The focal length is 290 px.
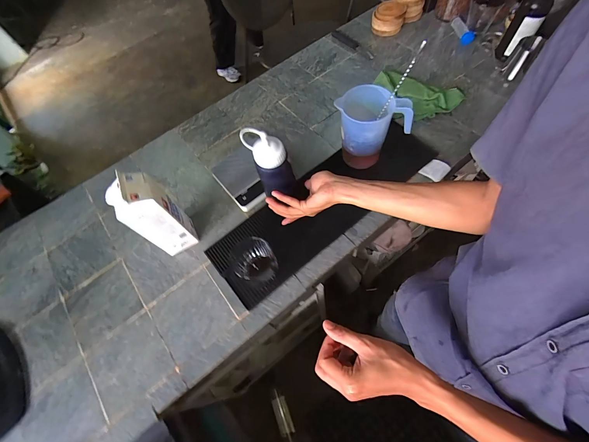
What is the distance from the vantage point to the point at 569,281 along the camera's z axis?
262 millimetres

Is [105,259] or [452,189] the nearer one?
[452,189]

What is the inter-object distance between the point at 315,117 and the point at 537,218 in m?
0.636

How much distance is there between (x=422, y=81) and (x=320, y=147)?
36.4 centimetres

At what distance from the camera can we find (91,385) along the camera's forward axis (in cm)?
56.4

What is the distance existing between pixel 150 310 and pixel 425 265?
1250mm

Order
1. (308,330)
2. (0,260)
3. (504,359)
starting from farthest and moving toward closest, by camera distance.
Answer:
(308,330)
(0,260)
(504,359)

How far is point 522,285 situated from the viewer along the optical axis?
12.10 inches

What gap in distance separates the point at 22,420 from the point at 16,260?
37.0 centimetres

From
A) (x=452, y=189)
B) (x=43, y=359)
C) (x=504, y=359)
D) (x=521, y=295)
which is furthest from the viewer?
(x=43, y=359)

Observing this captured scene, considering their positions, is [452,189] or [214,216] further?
[214,216]

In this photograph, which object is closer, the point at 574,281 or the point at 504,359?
the point at 574,281

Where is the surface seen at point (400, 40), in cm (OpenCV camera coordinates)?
(34.5, -58.8, 92.9)

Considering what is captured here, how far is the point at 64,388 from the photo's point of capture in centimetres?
56.5

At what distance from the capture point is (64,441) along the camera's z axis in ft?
1.731

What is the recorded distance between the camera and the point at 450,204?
1.535ft

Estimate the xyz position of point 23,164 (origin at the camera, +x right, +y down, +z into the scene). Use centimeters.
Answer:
(-175.3, -36.5, 184.5)

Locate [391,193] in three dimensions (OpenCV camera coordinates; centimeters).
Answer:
(17.0, -4.8, 50.1)

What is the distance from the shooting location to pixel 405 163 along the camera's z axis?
2.511 ft

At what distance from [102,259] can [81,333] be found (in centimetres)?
16.6

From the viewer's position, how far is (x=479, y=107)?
0.778 meters

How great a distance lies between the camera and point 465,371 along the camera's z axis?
0.437 meters

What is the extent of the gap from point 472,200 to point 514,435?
12.02 inches
